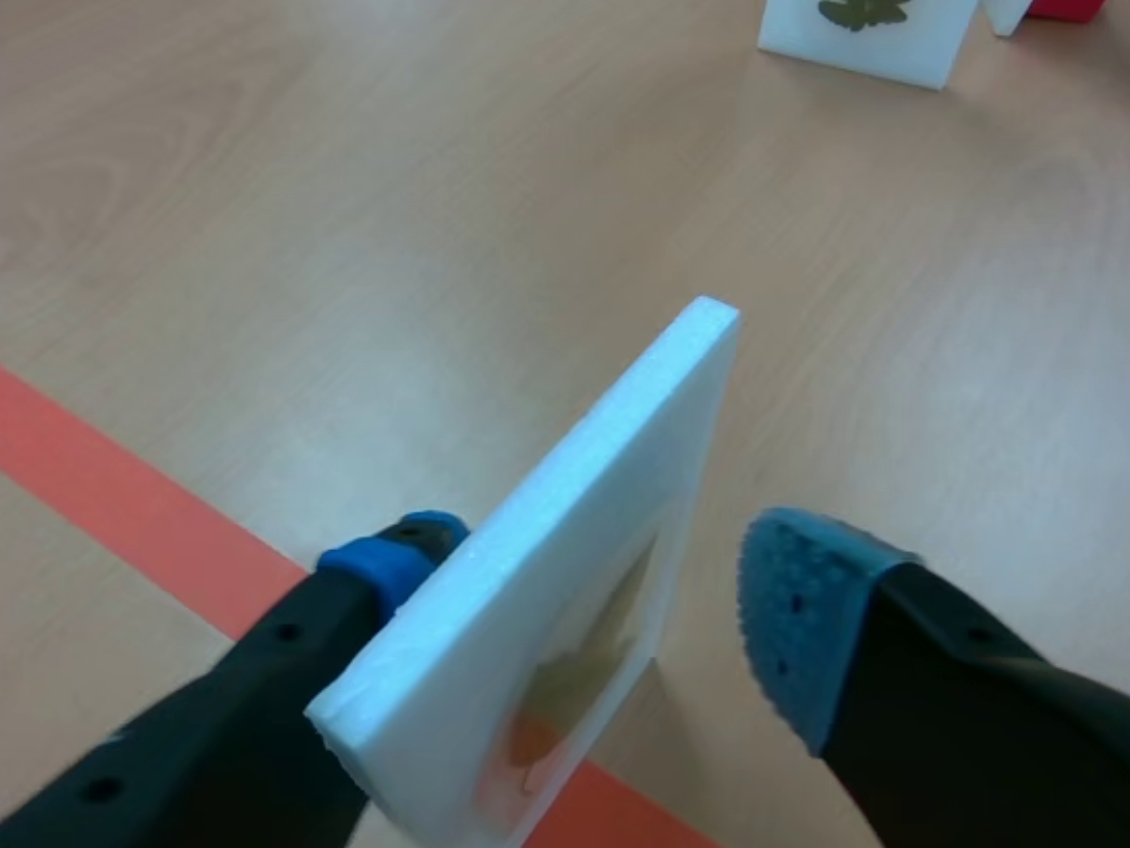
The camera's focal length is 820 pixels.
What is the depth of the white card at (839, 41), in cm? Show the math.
Physical size ≈ 6.3 cm
Edge pixels: (759, 41), (961, 41)
Size in pixels = 961 - 759 = 202 px
Depth = focal length * physical size / size in pixels = 820 * 6.3 / 202 = 25.6 cm
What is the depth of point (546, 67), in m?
0.27
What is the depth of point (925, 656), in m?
0.10
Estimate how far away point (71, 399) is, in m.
0.19
